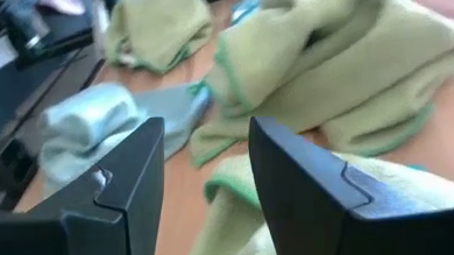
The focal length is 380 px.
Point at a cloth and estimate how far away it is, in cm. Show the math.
Pixel: (337, 62)
Opposite edges: (223, 31), (406, 138)
Span in the image = √((406 - 223)² + (138 - 31)²) = 212 px
Physical span ≈ 15.9 cm
Depth = focal length · physical span / span in the image = 380 · 15.9 / 212 = 28.5 cm
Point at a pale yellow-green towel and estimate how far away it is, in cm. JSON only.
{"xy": [235, 225], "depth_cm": 20.4}
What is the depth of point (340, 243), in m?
0.061
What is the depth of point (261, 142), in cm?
9.7
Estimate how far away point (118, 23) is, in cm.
64.2
